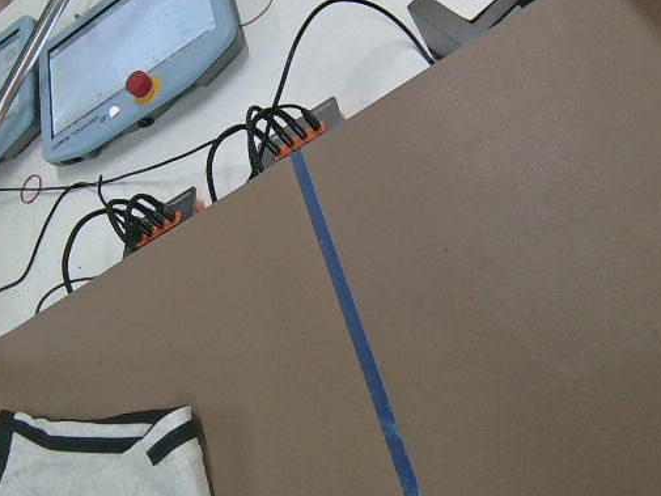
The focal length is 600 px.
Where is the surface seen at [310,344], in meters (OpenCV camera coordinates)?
(-0.013, 0.065, 0.405)

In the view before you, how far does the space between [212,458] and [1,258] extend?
20.57 inches

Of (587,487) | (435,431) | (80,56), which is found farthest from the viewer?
(80,56)

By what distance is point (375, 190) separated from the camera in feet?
1.396

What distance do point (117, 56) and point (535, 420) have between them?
67.3 centimetres

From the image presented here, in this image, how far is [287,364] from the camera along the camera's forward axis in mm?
408

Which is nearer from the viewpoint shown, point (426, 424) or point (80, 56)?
point (426, 424)

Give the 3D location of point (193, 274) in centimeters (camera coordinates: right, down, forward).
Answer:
(-10.8, 2.1, 47.7)

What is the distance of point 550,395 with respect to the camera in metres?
0.324

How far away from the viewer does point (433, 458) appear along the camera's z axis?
34.0 centimetres

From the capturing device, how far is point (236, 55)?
703 millimetres

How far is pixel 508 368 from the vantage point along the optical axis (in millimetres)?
340

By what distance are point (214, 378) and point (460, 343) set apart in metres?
0.181

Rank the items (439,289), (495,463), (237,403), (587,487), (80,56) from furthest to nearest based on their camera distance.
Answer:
(80,56) > (237,403) > (439,289) > (495,463) > (587,487)

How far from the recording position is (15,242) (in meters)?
0.783

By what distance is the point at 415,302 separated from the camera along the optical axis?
1.247 feet

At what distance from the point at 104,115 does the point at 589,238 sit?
0.587 m

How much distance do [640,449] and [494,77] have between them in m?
0.251

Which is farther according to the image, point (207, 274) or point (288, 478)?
point (207, 274)

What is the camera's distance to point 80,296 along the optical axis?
530mm

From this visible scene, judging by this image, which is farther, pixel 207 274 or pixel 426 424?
pixel 207 274

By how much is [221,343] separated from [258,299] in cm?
4.2

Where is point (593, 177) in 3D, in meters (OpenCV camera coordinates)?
(0.156, -0.042, 0.357)
